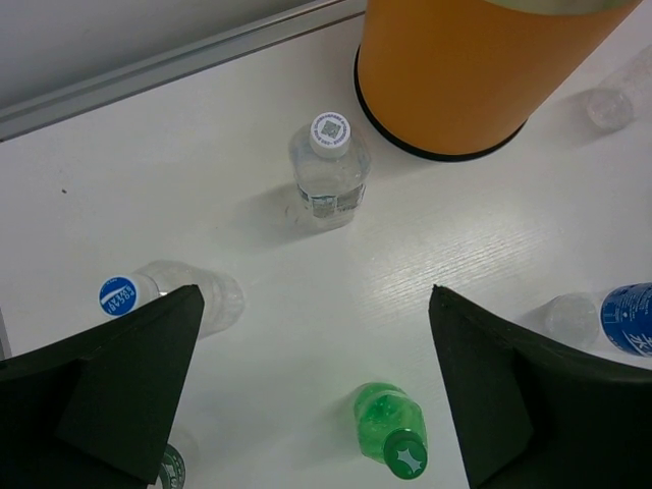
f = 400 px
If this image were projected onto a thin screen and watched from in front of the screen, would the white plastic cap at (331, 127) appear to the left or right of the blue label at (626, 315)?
Left

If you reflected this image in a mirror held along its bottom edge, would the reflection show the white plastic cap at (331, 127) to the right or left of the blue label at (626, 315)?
Left

